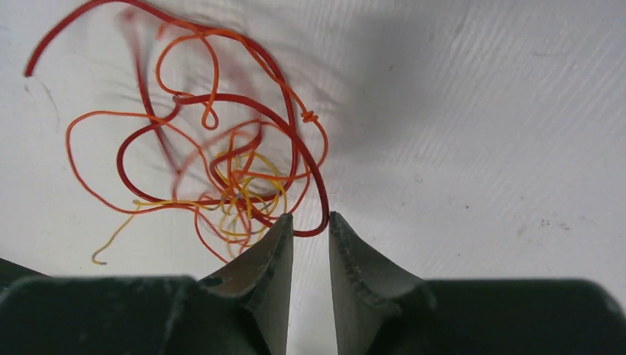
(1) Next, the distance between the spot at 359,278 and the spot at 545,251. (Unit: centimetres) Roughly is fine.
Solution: 16 cm
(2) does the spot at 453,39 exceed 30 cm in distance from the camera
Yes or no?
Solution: no
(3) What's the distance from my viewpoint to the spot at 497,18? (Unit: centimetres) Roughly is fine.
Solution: 12 cm
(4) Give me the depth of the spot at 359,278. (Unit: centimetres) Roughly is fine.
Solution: 7 cm
